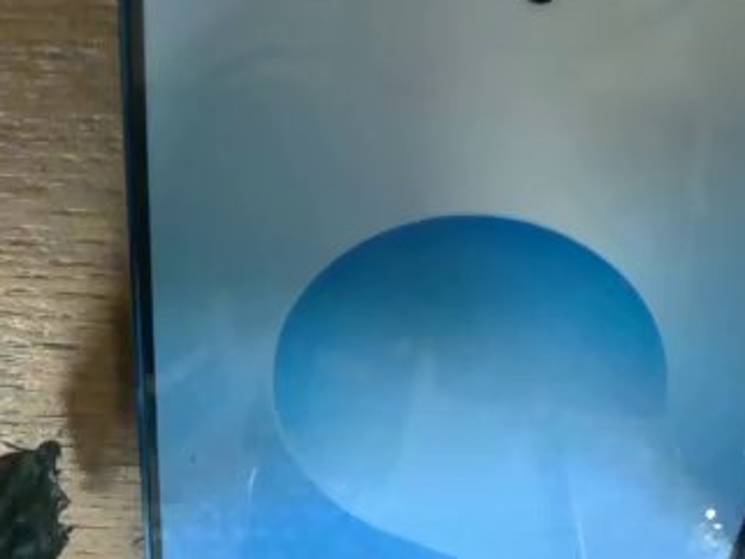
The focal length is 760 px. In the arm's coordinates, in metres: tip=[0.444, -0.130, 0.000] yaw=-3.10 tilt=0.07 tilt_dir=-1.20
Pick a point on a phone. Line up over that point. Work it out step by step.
Phone: at (521, 140)
Going straight down, the gripper lands at: (414, 502)
Error right in the picture: about 0.011 m
Error up in the picture: about 0.049 m
Picture right, in the arm's axes = (cos(yaw), sin(yaw)) = (cos(-3.10), sin(-3.10)) = (-0.999, -0.042)
Picture up, in the arm's axes = (-sin(yaw), cos(yaw)) = (0.042, -0.999)
Move = error right * picture right + error up * picture up = 0.011 * (-0.999, -0.042) + 0.049 * (0.042, -0.999) = (-0.009, -0.049) m
New position = tip + move = (0.444, -0.130) + (-0.009, -0.049) = (0.435, -0.179) m
Distance to move = sqrt((-0.009)^2 + (-0.049)^2) = 0.050 m
Lined up already (within 0.02 m)? 0.050 >= 0.02, so no
